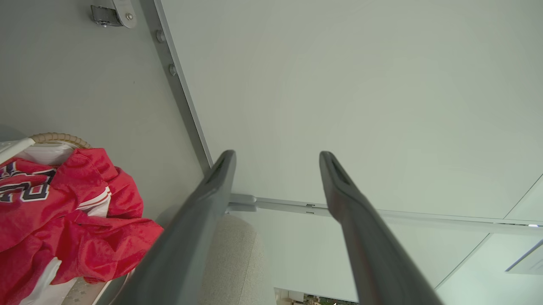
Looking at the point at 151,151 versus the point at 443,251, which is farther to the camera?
the point at 443,251

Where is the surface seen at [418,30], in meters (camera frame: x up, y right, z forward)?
(0.256, 0.324, 0.445)

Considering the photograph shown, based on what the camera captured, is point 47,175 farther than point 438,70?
No

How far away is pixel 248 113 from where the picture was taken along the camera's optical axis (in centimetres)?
66.6

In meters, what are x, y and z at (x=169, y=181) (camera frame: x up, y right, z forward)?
(-0.123, -0.351, 0.691)

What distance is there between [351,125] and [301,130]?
0.500 ft

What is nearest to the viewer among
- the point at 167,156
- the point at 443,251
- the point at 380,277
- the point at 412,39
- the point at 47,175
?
the point at 380,277

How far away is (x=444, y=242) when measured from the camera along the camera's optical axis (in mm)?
801

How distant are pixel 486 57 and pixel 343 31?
0.33 meters

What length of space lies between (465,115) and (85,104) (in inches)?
36.06

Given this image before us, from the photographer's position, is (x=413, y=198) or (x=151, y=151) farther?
(x=413, y=198)

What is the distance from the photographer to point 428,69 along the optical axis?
484 millimetres

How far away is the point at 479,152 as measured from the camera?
0.57 metres

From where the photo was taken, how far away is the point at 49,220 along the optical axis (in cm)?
25.8

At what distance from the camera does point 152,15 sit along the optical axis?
58.4 centimetres

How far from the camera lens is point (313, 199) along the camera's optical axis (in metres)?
0.84

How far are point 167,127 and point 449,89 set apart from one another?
81.2cm

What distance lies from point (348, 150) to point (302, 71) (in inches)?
11.75

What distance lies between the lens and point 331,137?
660 mm

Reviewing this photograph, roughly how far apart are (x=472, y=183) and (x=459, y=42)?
46.5 cm

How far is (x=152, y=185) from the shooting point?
61.9 centimetres

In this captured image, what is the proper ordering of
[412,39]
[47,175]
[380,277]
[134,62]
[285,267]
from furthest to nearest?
[285,267], [134,62], [412,39], [47,175], [380,277]

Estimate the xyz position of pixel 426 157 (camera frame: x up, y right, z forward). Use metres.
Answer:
(-0.040, 0.476, 0.623)
